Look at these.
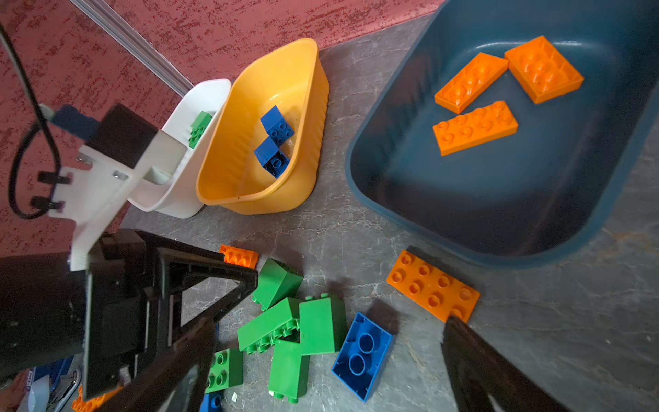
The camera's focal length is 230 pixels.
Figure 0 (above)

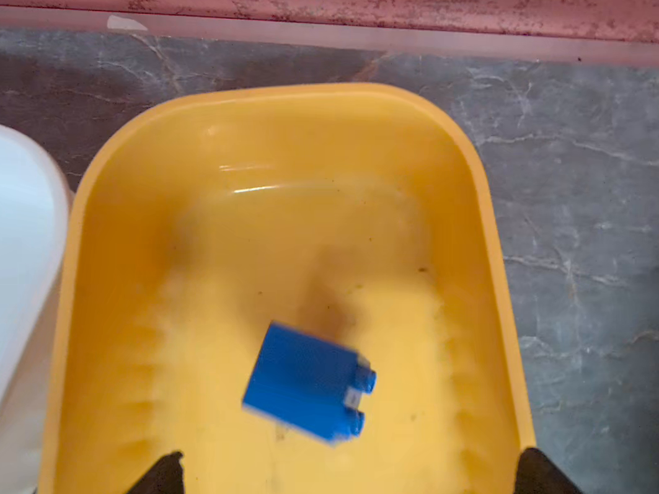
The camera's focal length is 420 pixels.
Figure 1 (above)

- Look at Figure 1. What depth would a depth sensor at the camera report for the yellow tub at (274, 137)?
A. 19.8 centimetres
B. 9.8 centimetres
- A.
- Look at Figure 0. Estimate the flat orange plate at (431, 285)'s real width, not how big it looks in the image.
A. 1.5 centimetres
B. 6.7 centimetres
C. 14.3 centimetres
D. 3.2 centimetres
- D.
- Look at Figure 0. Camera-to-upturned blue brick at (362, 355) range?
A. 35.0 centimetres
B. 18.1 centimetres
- B.
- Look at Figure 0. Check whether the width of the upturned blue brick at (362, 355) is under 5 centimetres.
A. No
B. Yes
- B.
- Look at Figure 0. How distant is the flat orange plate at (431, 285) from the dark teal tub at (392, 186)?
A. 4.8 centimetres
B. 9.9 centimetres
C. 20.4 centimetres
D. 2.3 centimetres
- B.
